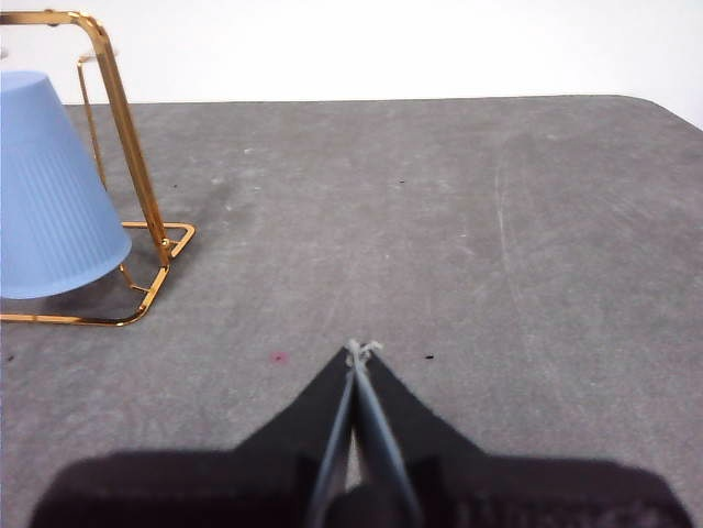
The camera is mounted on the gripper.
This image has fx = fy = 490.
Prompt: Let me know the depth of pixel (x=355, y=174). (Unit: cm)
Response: 51

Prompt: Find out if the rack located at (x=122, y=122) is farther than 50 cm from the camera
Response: No

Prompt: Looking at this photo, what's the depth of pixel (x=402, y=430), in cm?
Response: 9

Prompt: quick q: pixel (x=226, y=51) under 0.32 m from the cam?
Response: No

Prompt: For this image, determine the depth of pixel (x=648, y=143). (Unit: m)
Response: 0.57

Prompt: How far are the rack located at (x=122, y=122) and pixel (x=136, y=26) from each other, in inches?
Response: 18

